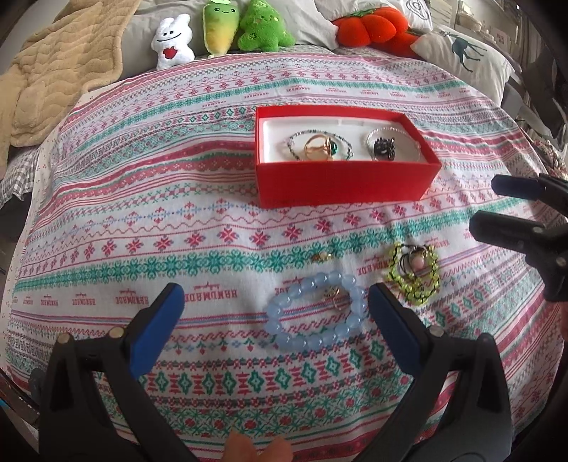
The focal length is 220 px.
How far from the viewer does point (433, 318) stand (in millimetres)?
136

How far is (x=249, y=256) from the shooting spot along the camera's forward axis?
16.9 cm

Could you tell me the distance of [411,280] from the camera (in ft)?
0.515

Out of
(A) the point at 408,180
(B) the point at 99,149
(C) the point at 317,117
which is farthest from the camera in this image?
(B) the point at 99,149

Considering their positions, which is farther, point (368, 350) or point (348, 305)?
point (348, 305)

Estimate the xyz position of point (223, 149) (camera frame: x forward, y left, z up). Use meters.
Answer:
(0.234, 0.058, 0.085)

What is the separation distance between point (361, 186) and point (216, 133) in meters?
0.180

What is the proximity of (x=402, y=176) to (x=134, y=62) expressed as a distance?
75.7 cm

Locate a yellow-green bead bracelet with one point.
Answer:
(416,273)

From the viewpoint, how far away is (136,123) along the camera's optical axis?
298 mm

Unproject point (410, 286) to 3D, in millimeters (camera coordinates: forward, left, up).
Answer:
(154, -116, -53)

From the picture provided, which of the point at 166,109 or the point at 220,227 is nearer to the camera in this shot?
the point at 220,227

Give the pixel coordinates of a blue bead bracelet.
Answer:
(312, 316)

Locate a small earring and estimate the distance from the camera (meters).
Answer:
(322, 257), 0.173 meters

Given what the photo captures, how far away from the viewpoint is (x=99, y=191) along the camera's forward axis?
0.695 ft

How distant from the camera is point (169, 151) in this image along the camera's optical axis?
0.240 m

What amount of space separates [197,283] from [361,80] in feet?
1.458

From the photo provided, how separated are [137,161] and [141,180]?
50 mm

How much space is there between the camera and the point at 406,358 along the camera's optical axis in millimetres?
61

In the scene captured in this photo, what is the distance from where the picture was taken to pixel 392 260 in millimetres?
168

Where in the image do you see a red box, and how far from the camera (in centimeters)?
(340, 181), 17.7 centimeters
